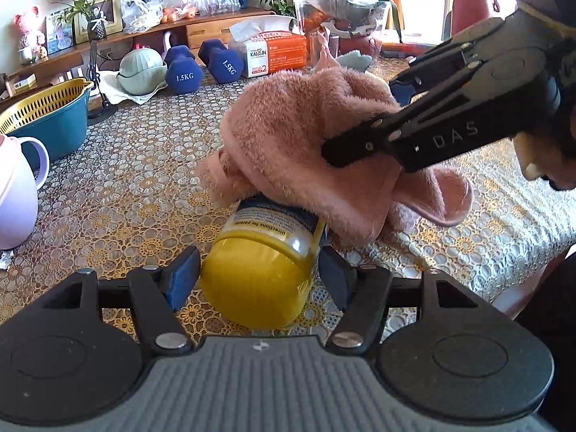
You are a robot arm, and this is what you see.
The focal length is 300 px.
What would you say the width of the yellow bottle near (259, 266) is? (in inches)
Maybe 2 inches.
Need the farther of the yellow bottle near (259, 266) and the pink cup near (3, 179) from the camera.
It would be the pink cup.
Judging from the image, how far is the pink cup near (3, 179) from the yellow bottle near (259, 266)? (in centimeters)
Estimated: 23 centimeters.
